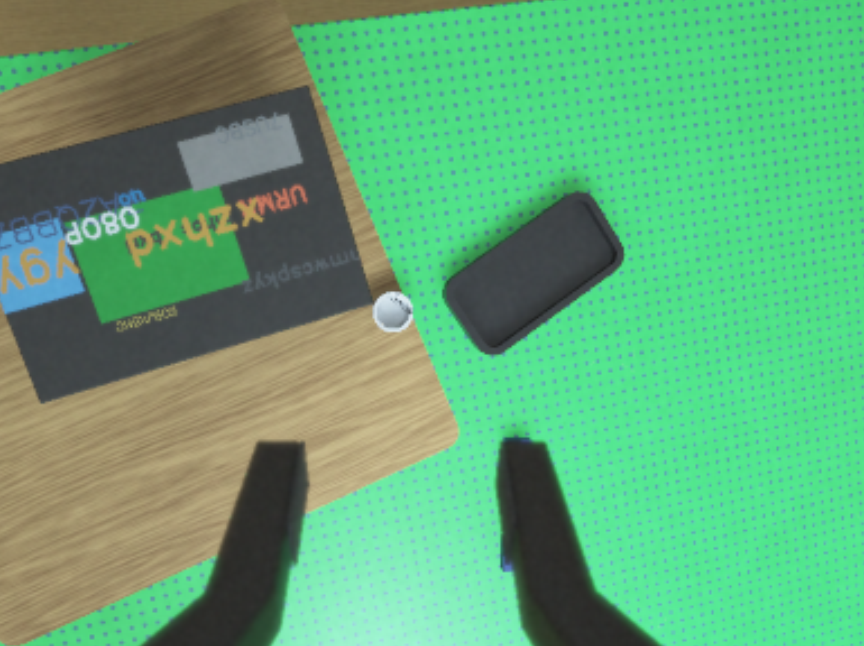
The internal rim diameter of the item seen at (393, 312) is 0.025 m.
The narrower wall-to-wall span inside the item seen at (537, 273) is 0.059 m.
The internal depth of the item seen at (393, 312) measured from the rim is 0.014 m.
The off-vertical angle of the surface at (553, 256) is 90°.
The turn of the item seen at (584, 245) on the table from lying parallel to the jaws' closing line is 35°.
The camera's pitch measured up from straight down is 11°.
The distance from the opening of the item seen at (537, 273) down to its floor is 0.009 m.
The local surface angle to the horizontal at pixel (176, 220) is 0°.
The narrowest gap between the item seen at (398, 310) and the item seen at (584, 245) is 0.028 m.
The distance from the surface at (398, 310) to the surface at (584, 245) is 0.159 m.
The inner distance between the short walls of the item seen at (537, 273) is 0.130 m.
